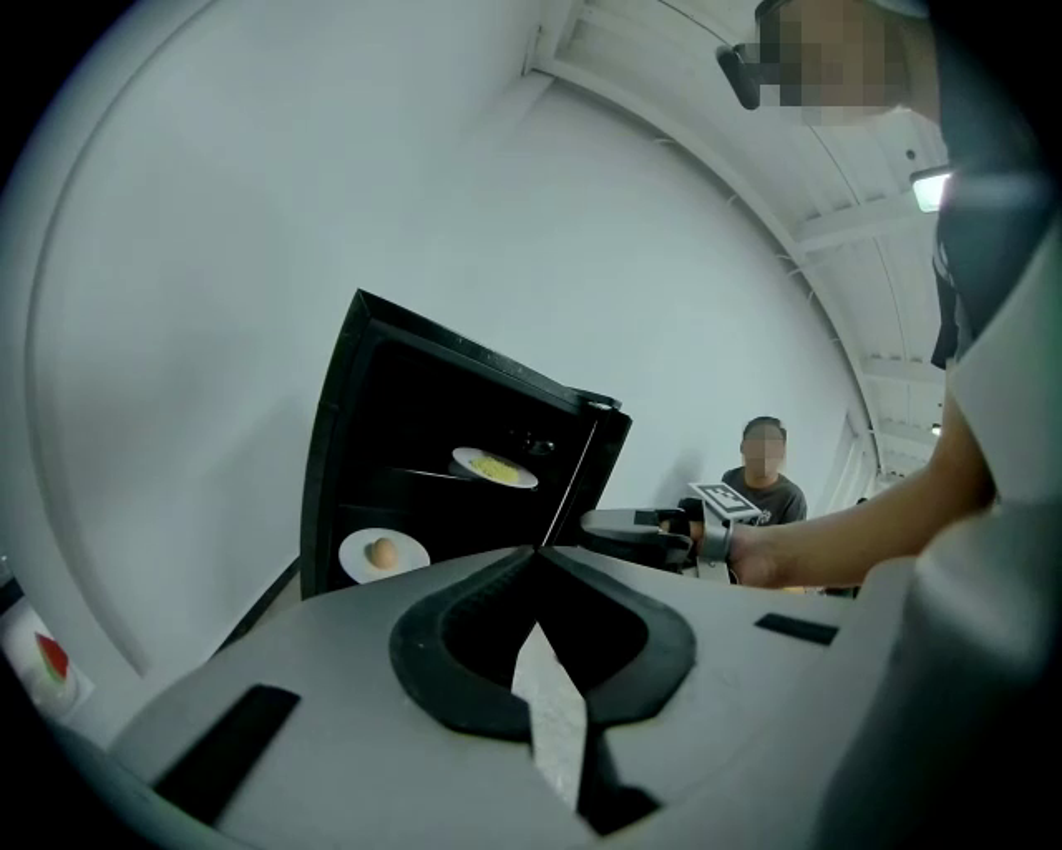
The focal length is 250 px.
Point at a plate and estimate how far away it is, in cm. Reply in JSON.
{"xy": [462, 455], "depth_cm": 40.1}
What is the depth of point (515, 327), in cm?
92.9
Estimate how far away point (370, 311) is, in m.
0.194
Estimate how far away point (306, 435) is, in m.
0.620
